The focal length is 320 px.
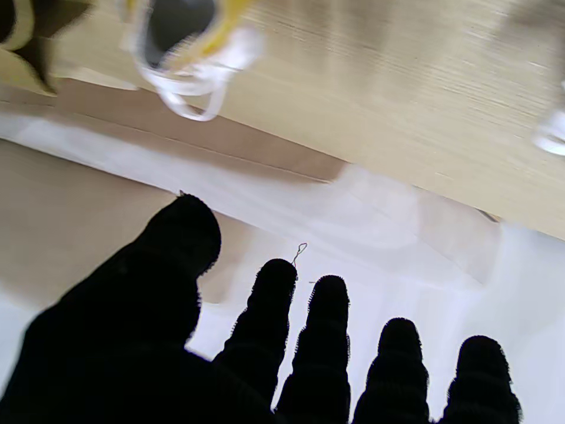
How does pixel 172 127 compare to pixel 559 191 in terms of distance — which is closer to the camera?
pixel 559 191

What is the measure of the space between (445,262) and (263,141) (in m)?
0.324

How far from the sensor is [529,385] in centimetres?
43.1

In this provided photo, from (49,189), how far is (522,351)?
2.389ft

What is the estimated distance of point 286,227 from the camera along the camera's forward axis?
0.488 metres

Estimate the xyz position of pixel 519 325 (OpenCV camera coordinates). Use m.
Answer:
(0.333, 0.160, 0.451)

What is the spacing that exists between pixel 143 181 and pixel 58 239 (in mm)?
148

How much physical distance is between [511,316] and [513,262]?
7.7 centimetres

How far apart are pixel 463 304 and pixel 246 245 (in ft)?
1.060

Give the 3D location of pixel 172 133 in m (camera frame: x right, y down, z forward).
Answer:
(-0.166, -0.119, 0.485)

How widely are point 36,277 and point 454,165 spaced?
21.68 inches

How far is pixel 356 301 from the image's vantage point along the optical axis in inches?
18.20

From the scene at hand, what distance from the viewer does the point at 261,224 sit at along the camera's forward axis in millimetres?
488

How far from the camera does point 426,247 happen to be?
1.574 ft

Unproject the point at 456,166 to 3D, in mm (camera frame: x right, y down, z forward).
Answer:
(175, -45, 327)

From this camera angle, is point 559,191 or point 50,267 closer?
point 559,191

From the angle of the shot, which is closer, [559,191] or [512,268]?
[559,191]

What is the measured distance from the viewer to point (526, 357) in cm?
44.0

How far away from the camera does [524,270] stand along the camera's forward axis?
0.471 metres

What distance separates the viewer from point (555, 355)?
17.33 inches

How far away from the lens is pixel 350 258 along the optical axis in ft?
1.563
